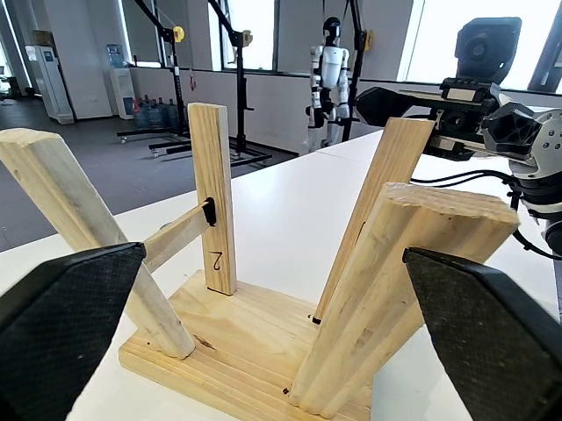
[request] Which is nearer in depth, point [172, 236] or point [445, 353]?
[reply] Going with point [445, 353].
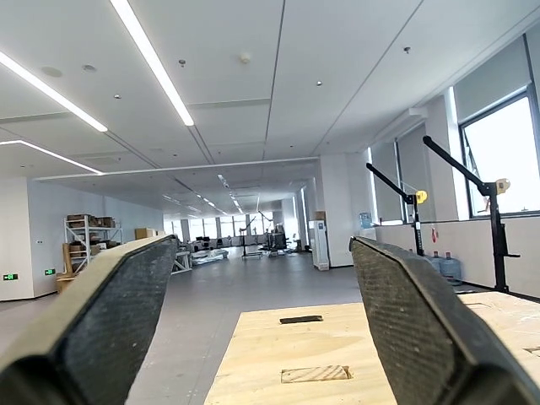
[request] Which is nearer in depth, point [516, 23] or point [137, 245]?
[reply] Going with point [137, 245].
